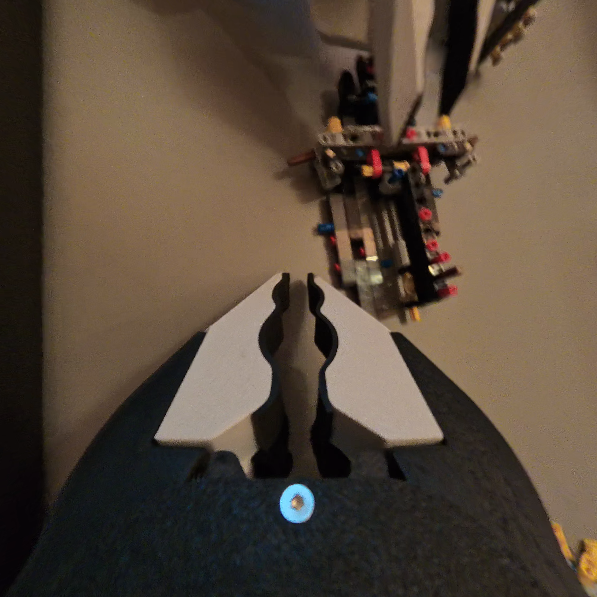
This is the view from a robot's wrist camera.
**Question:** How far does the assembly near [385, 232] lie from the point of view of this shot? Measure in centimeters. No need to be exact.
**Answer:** Roughly 17 centimeters from the viewpoint.

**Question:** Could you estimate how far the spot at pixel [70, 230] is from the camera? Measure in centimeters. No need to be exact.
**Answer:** Depth: 14 centimeters.

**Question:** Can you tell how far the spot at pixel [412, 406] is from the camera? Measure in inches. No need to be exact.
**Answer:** Around 3 inches.

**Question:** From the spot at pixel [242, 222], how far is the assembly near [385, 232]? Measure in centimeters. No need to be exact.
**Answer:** approx 8 centimeters

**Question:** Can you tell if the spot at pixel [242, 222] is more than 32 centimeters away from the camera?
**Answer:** Nope

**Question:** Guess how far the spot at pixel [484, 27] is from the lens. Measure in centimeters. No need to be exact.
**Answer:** 15 centimeters or so.

